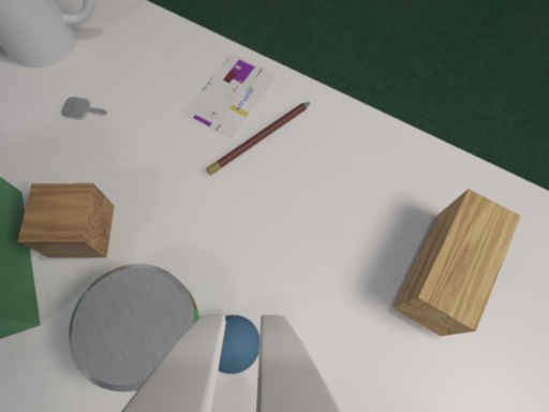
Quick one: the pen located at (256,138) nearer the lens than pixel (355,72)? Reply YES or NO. YES
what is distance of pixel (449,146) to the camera ~36.7 cm
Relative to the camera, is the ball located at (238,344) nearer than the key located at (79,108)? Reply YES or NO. YES
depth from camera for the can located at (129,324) ~26.5 cm
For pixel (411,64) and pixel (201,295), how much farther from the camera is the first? ~125.1 cm
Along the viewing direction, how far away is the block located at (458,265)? ~26.8 cm
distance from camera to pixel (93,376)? ~25.2 cm
